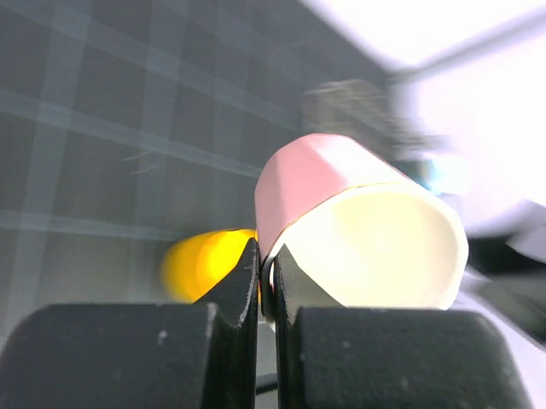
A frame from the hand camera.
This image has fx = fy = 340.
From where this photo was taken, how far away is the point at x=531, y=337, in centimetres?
26.6 cm

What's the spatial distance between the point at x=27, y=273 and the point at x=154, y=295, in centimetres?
12.2 cm

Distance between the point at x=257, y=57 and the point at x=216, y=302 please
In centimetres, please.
51.6 cm

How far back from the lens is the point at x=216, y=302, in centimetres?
8.1 cm

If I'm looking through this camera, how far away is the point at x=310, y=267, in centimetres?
17.5 cm

